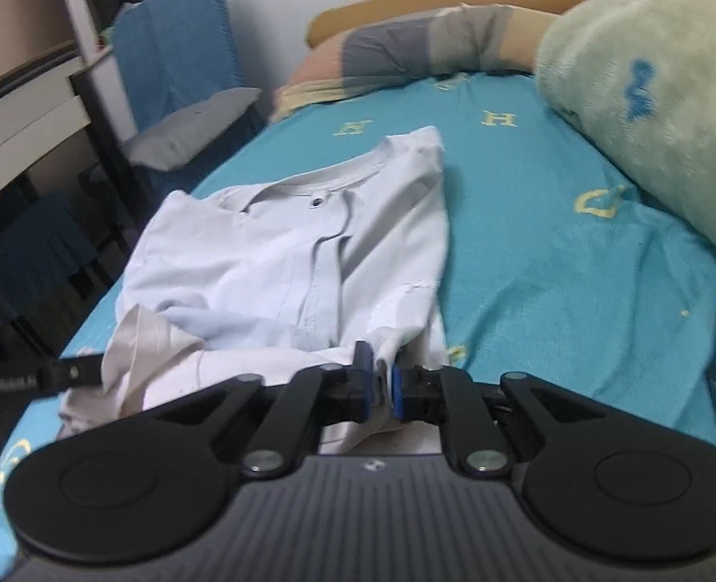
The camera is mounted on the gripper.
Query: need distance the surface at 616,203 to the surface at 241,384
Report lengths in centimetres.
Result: around 30.4 centimetres
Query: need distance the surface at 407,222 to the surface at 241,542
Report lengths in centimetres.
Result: around 22.6 centimetres
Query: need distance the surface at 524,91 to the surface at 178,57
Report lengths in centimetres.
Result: around 105.7 centimetres
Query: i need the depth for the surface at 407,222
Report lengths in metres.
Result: around 0.248 metres
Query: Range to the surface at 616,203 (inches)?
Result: around 10.0 inches
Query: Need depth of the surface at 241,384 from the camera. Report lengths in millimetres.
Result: around 88 millimetres
